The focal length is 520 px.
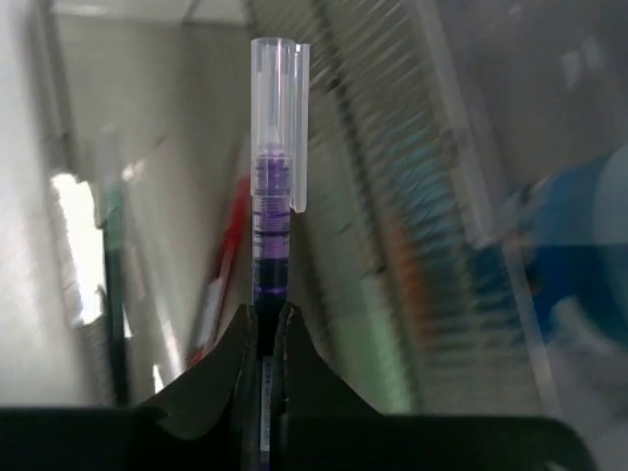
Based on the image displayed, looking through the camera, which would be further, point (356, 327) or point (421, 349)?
point (356, 327)

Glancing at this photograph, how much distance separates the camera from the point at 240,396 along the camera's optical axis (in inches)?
3.35

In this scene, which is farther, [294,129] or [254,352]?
[294,129]

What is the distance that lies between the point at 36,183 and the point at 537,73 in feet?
0.81

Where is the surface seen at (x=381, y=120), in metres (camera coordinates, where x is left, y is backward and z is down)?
(-0.021, -0.162, -0.035)

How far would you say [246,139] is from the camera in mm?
285

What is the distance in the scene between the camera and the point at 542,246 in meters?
0.16

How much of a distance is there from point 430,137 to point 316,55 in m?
0.07

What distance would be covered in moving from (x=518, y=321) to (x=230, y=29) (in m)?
0.23

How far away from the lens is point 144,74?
10.45 inches

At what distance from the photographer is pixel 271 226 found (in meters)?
0.13

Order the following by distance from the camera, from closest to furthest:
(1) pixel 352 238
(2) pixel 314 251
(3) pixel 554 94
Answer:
1. (1) pixel 352 238
2. (2) pixel 314 251
3. (3) pixel 554 94

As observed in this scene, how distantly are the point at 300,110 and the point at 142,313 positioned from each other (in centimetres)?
14.6

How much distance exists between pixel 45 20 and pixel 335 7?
156 millimetres

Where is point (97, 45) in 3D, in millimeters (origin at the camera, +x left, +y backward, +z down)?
(108, -257, -94)

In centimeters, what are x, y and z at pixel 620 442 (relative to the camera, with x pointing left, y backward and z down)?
(-14.7, -24.7, 9.9)

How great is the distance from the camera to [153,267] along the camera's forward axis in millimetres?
246

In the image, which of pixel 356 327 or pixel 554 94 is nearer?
pixel 356 327

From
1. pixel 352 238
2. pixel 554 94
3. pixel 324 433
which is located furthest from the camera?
pixel 554 94

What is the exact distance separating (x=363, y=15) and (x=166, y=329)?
16.1cm

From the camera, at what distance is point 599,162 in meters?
0.17

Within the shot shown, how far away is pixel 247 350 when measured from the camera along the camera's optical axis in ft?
0.35

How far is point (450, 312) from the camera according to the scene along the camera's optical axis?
0.500ft
